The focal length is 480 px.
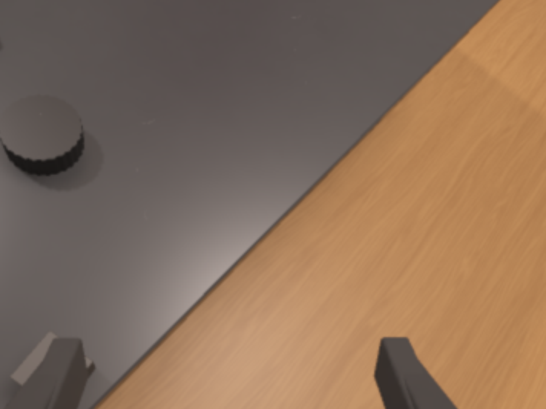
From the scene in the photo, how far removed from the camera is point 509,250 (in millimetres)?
1267

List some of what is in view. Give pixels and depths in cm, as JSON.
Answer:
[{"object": "cap", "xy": [42, 135], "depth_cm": 33.6}]

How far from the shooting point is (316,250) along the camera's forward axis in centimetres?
110.9

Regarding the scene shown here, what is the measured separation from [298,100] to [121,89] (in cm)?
16.0

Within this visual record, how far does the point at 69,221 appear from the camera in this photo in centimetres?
33.7

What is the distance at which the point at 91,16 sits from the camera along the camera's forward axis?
0.426 metres

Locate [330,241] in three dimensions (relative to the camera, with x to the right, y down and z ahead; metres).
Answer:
(0.134, 0.087, 1.130)

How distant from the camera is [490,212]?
4.287 feet

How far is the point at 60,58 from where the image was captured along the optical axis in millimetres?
397

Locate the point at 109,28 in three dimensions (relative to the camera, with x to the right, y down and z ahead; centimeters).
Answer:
(-14.8, -16.0, 42.6)

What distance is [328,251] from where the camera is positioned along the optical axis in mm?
1116

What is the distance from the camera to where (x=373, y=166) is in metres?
1.268
